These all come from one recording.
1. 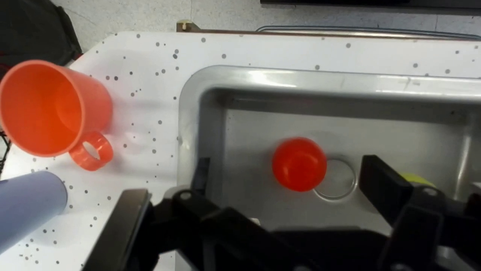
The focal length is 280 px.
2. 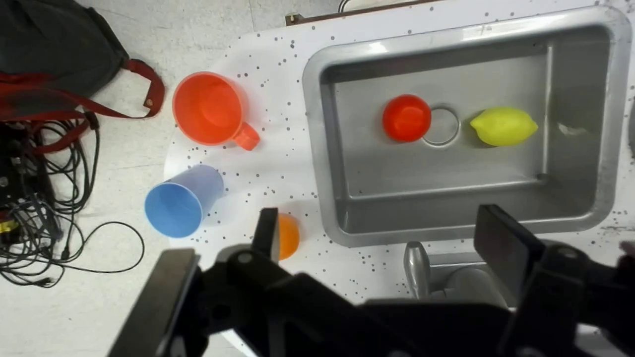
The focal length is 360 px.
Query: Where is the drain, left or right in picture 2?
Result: right
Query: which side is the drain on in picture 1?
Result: right
